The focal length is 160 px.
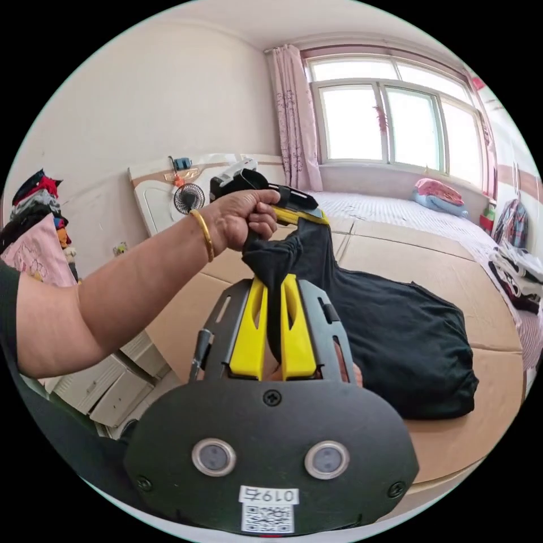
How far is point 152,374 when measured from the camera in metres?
0.97

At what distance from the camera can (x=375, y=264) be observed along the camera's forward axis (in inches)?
24.12

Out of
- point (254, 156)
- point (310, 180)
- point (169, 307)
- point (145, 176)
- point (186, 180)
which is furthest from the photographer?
point (310, 180)

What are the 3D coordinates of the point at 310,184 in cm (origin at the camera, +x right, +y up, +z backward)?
(74.9, 189.9, -293.2)

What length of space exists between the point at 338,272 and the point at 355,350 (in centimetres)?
32.6

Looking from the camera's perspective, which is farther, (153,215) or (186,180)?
(186,180)

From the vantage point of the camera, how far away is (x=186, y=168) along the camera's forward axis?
4.449 ft

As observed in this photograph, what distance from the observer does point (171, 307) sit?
0.56 m

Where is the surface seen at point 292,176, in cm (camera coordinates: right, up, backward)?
(38.7, 207.5, -290.9)

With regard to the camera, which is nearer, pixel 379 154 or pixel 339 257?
pixel 339 257

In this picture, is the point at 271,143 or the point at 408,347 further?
the point at 271,143

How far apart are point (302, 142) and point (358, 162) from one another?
1.22m

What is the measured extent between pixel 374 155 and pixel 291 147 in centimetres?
174.8

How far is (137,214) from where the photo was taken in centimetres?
116.0

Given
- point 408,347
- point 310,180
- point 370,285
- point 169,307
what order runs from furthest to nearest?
point 310,180, point 169,307, point 370,285, point 408,347

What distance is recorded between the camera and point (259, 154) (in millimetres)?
2322

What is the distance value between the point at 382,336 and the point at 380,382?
0.418 feet

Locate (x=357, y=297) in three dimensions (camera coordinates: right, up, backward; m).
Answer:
(0.257, -0.063, -0.450)

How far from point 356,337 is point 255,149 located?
3073mm

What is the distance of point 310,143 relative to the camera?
241.3 centimetres

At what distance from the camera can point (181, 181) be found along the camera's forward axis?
4.323ft

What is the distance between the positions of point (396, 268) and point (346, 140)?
3.52 m

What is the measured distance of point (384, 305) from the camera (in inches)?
15.84
